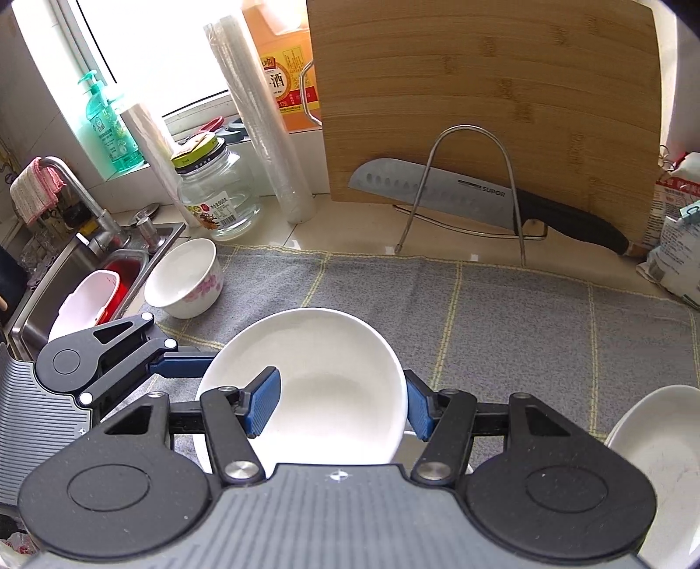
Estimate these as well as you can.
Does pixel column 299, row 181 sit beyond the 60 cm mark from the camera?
No
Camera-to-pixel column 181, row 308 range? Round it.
34 cm
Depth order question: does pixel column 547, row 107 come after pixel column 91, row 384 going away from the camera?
Yes
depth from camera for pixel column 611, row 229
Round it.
22 cm
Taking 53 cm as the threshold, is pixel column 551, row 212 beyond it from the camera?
No
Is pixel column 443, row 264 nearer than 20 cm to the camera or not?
No
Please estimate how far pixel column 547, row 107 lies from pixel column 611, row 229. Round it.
12 cm
